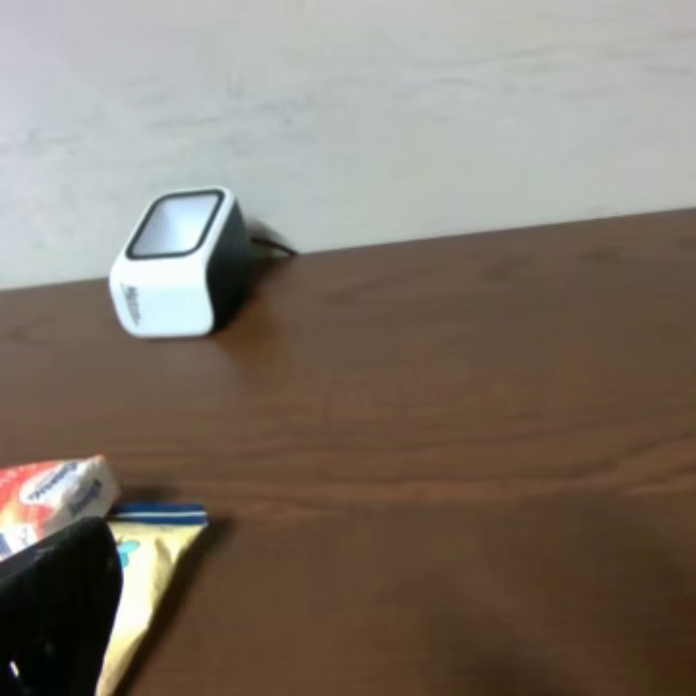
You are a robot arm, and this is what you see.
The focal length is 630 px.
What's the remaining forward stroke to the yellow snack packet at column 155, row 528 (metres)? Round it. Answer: Around 0.16 metres forward.
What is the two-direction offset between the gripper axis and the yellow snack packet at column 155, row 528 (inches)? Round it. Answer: To center the yellow snack packet at column 155, row 528 on the tool axis, the gripper moves 5 inches to the left and 5 inches down.
